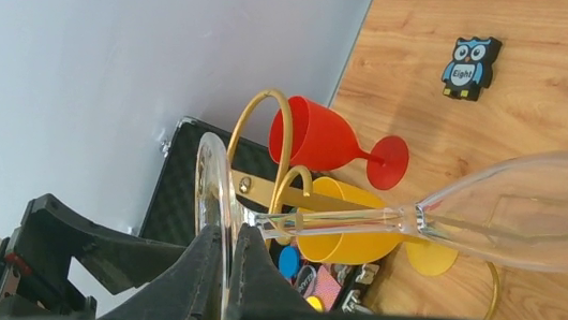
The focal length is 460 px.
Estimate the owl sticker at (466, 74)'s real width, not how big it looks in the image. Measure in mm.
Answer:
48 millimeters or so.
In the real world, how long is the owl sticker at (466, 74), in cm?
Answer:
around 7.0 centimeters
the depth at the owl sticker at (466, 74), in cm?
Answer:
Somewhere near 51.7 centimeters.
